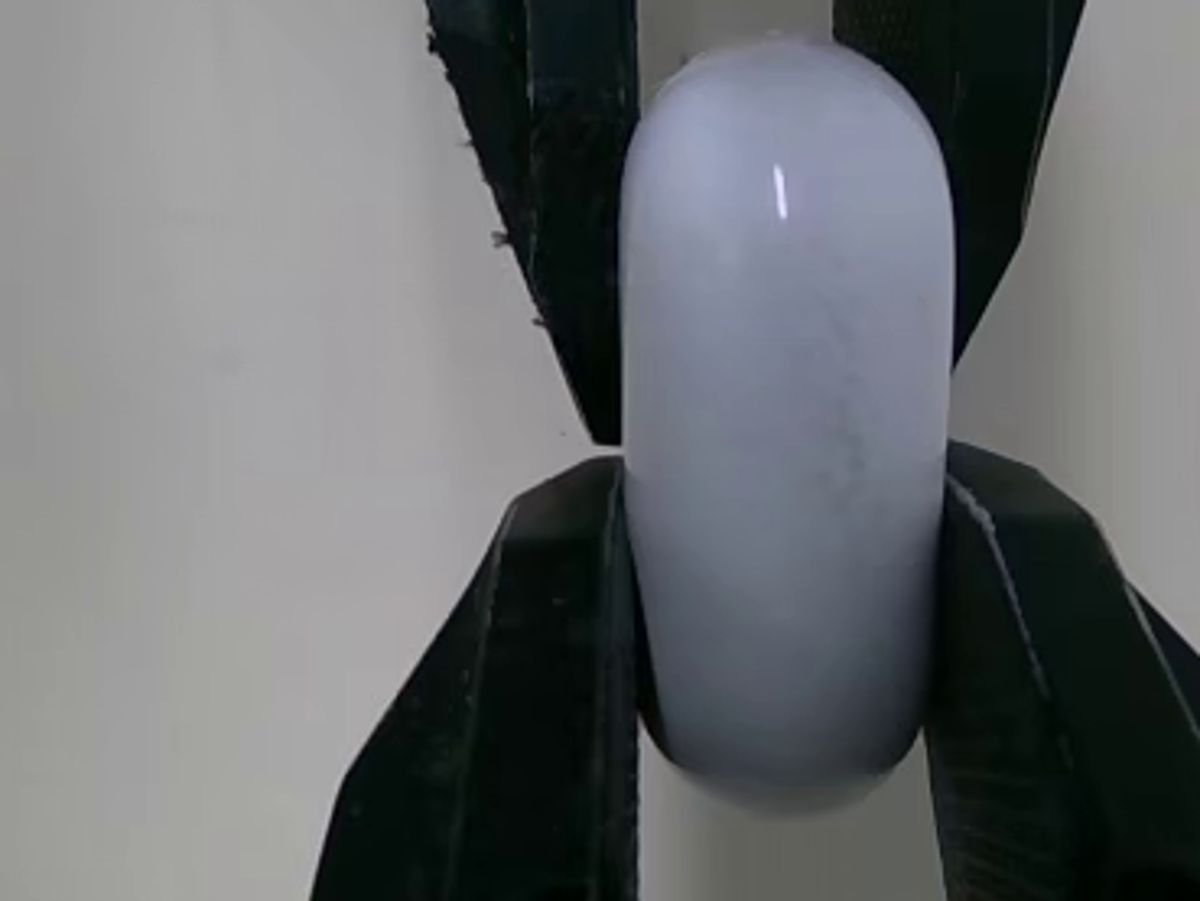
**Tell me if the smooth white rounded earbud case is wider than 4cm. (Y/N)**
N

**Range to the smooth white rounded earbud case? Roughly is fine.**
The distance between the lens and the smooth white rounded earbud case is 7cm.

**What would a ruler say the smooth white rounded earbud case is, lengthwise? Roughly is fine.**
The span of the smooth white rounded earbud case along its longest direction is 5cm.

